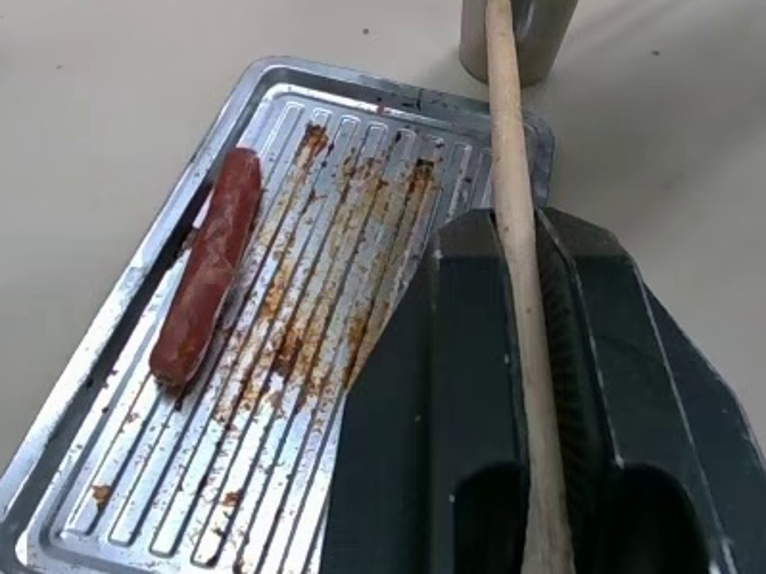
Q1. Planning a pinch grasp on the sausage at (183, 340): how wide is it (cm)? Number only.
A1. 1.6

